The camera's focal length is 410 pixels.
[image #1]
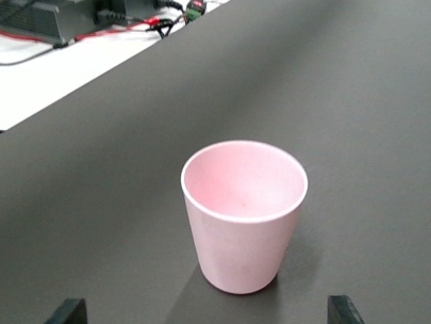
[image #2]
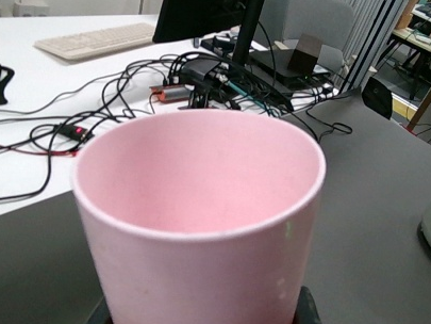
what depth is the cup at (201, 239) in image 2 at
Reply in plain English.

Roughly 8.8 centimeters from the viewpoint.

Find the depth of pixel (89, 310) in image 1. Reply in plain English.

26.8 centimeters or so.

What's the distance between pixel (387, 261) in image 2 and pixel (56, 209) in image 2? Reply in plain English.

Approximately 58.8 centimeters.

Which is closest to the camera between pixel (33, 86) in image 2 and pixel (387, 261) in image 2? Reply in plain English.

pixel (387, 261) in image 2

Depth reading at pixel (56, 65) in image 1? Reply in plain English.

The camera is 58.5 centimeters from pixel (56, 65) in image 1.

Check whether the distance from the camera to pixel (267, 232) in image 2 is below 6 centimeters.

Nope

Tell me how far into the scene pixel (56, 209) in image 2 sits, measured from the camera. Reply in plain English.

Looks like 64.5 centimeters.

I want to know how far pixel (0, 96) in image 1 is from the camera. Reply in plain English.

Pixel (0, 96) in image 1 sits about 51.1 centimeters away.

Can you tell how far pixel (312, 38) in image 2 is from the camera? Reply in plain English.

It's about 142.1 centimeters away.

